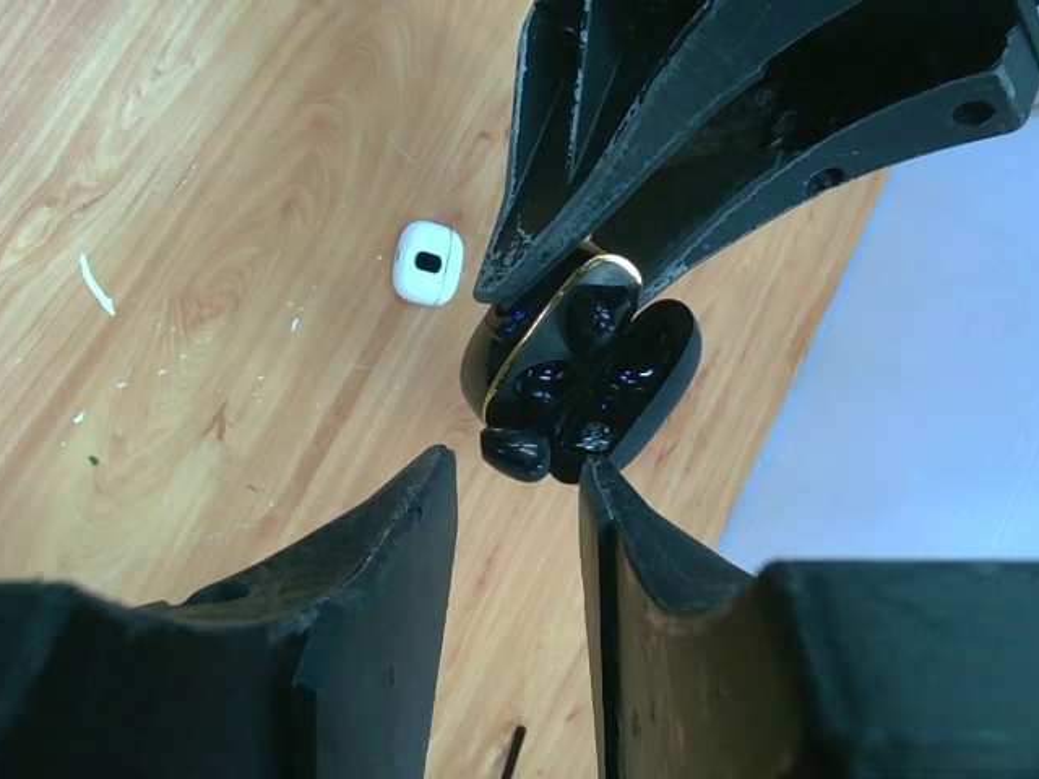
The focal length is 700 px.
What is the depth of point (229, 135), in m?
0.393
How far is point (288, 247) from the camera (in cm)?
42.2
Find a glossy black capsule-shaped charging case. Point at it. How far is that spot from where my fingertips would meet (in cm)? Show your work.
Where the fingertips would meet: at (515, 470), depth ≈ 14.9 cm
Glossy black capsule-shaped charging case: at (582, 364), depth ≈ 16.7 cm
Ahead = object depth − fingertip depth = 16.7 − 14.9 = 1.8 cm
Right of the fingertips ≈ 1.5 cm
Down from the fingertips ≈ -2.3 cm
Total distance = √(ahead² + right² + down²) = √(1.8² + 1.5² + (-2.3)²) = 3.3 cm
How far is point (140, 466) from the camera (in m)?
0.396
